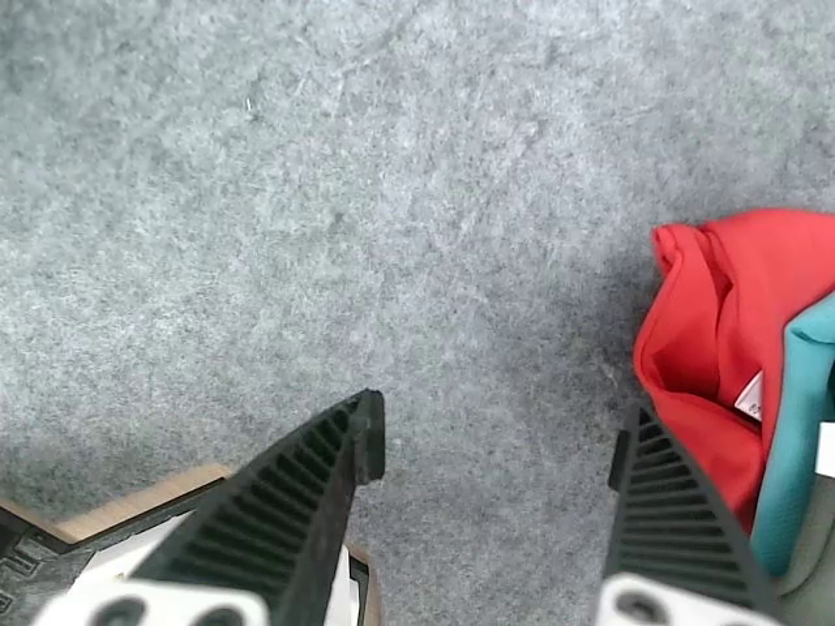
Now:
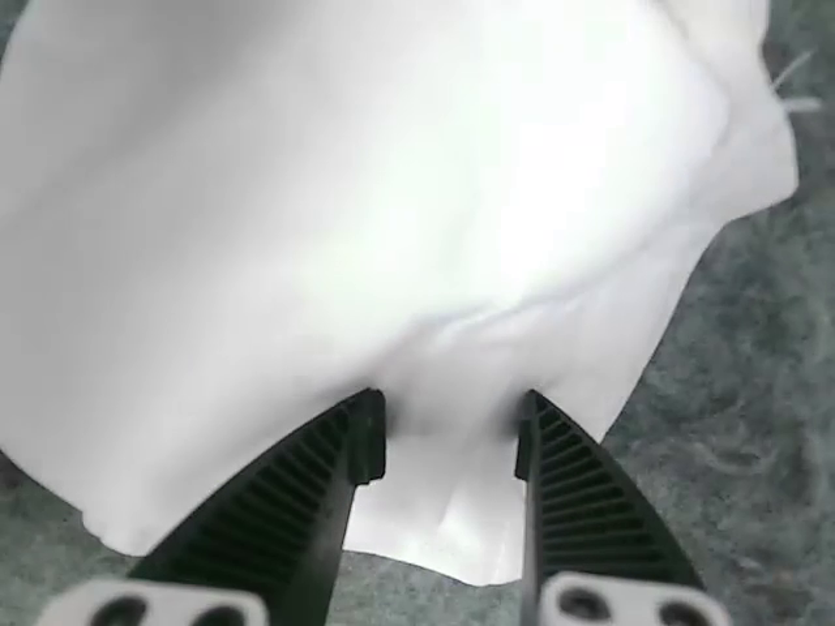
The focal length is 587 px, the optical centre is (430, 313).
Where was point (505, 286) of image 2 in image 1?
out of view
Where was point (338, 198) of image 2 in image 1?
out of view
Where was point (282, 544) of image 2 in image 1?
on the gripper
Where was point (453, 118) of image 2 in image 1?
out of view
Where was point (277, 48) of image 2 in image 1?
out of view
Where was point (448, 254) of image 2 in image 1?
out of view
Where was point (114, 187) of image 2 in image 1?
out of view
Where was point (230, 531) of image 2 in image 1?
on the gripper
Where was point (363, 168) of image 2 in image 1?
out of view
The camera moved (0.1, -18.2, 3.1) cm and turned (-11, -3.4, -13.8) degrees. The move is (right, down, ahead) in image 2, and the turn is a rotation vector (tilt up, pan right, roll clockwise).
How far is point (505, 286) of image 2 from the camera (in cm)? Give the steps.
Same point in image 1: out of view, so can't triangulate
Depth ≈ 11.6 cm
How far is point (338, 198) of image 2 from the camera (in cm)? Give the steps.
Same point in image 1: out of view, so can't triangulate
Depth ≈ 11.2 cm
